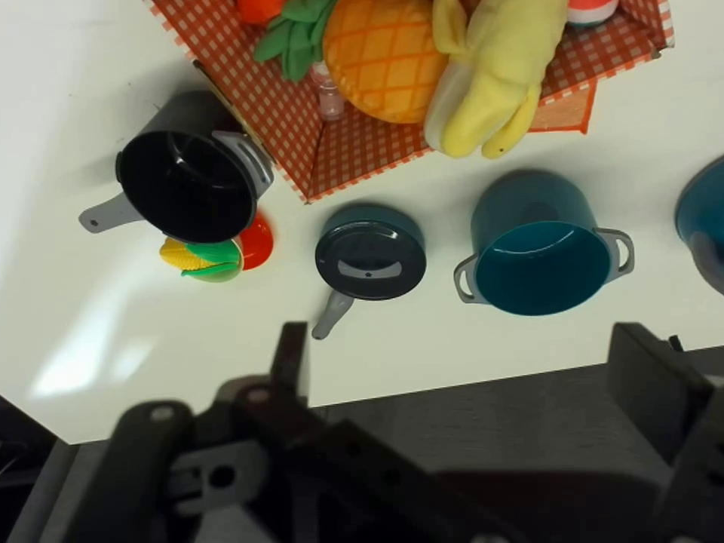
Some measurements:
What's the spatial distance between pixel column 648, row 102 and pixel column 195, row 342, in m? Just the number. 0.597
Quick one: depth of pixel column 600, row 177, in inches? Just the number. 20.1
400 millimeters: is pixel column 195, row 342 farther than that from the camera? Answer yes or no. Yes.
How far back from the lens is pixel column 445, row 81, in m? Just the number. 0.333
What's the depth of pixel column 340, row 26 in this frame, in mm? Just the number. 351
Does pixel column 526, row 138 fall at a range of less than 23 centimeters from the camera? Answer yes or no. No.
